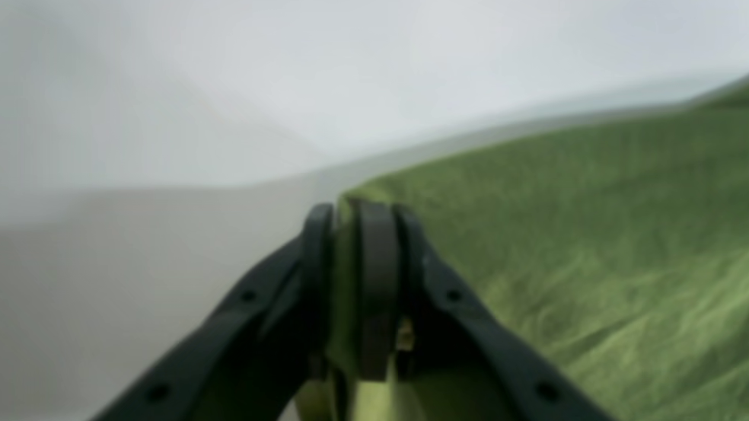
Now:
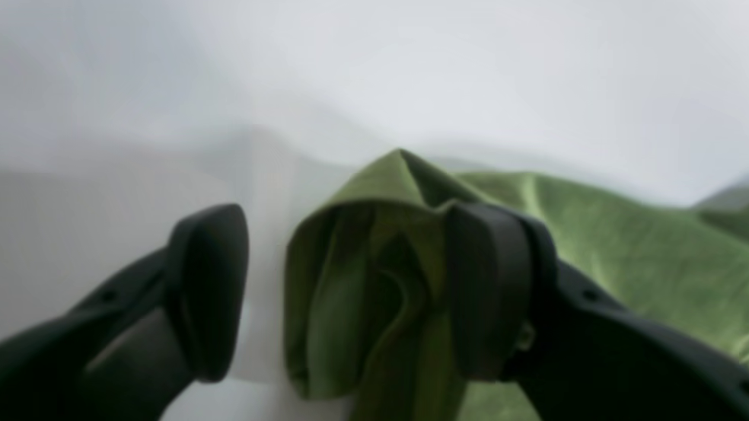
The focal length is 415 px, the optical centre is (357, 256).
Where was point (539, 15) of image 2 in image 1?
out of view
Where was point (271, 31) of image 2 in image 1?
out of view
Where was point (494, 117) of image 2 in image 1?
out of view
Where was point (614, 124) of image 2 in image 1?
out of view
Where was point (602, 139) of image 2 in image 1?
out of view
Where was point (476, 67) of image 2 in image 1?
out of view
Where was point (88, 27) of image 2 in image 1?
out of view
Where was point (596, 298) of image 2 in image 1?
on the gripper
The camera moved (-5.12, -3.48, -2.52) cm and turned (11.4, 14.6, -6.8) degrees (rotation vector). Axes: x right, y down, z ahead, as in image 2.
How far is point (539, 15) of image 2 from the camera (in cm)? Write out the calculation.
Same point in image 1: out of view, so can't triangulate
Depth by eye: about 15.0 cm
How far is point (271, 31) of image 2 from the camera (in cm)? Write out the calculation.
Same point in image 1: out of view, so can't triangulate
Depth by eye: about 12.5 cm
